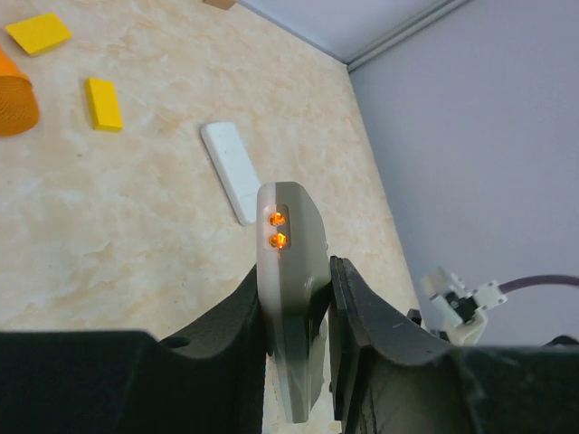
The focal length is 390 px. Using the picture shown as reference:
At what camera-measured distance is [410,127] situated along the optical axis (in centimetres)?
89.0

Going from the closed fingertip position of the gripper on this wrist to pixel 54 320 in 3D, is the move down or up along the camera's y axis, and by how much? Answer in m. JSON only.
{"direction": "down", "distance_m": 0.061}

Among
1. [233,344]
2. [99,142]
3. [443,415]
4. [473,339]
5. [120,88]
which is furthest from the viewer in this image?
[120,88]

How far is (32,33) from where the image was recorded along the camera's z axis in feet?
1.14

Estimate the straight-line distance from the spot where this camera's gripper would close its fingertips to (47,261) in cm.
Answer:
25.9

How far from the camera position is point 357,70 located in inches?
38.20

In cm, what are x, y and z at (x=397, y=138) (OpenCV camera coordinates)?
(25.5, -18.4, 90.9)

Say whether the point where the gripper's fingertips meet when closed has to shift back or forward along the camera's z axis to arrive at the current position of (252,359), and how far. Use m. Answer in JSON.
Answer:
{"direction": "back", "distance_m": 0.061}

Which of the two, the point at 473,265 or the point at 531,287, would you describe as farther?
the point at 473,265

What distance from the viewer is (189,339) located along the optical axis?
79 millimetres

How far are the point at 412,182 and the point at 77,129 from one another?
70.9cm

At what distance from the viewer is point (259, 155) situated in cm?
56.3

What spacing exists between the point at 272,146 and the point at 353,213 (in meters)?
0.22

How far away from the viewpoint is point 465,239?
2.685ft

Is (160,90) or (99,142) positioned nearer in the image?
(99,142)

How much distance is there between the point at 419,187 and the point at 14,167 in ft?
2.50

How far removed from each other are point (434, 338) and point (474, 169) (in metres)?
0.82

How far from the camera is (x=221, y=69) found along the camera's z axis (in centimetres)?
55.8

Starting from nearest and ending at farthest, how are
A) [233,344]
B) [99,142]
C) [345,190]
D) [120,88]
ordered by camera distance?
[233,344] → [99,142] → [120,88] → [345,190]

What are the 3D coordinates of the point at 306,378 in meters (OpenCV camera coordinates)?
(0.005, 0.050, 0.120)

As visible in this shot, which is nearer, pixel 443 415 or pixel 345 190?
pixel 443 415

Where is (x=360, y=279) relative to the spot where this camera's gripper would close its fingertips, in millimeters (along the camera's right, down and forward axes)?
(18, 2, -18)

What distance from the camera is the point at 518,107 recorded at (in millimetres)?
751

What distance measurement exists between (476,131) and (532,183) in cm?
15.4

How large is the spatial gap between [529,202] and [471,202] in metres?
0.11

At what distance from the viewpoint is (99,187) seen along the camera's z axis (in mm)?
366

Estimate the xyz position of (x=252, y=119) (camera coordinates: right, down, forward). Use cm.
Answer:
(-5.3, -14.3, 57.7)
